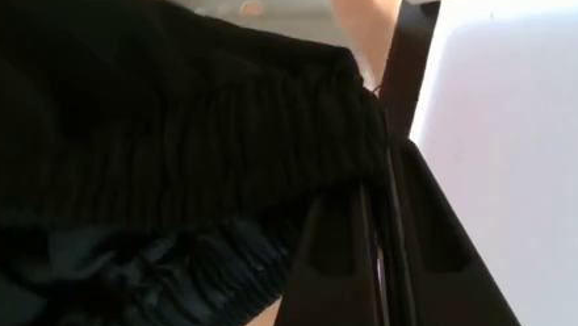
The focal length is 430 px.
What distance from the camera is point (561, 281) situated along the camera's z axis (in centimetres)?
48.9

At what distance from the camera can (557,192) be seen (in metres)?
0.516

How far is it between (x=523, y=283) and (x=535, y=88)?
275mm

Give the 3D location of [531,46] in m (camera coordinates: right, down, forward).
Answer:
(0.364, -0.174, 0.590)

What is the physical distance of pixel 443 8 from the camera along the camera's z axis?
2.411ft

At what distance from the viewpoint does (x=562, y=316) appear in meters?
0.479

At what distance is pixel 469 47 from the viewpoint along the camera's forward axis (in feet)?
2.221

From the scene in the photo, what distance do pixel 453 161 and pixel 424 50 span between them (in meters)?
0.224

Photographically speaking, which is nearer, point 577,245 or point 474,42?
point 577,245

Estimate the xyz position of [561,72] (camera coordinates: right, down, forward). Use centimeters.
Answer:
(38.2, -12.6, 54.6)

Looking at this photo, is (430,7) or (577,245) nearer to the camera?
(577,245)

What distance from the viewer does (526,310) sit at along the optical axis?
0.514 m

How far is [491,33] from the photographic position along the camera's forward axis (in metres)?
0.649

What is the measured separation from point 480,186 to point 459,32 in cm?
27.9

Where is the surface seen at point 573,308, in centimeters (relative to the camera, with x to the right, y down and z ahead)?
(34.6, 17.7, 47.2)

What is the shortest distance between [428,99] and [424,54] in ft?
0.297

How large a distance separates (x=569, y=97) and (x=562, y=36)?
0.096 meters

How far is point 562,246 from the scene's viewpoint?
0.496 metres

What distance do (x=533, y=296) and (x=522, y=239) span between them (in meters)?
0.074

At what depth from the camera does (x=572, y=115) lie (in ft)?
1.713
